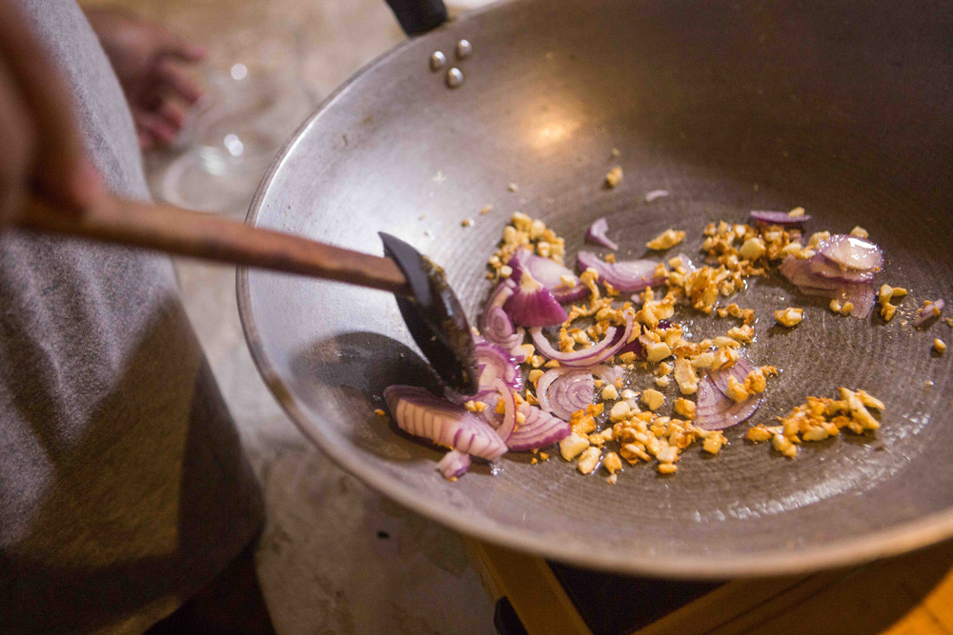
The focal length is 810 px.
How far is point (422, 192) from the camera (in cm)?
38.2
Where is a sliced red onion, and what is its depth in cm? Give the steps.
Pixel: (442, 422)
Endpoints: (384, 394), (505, 452)
Span in the image = √((505 - 384)² + (452 - 394)²) = 134 px
True span ≈ 4.8 cm
Depth = focal length × true span / span in the image = 810 × 4.8 / 134 = 29.0 cm
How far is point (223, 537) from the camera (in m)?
0.378
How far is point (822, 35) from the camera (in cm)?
37.1
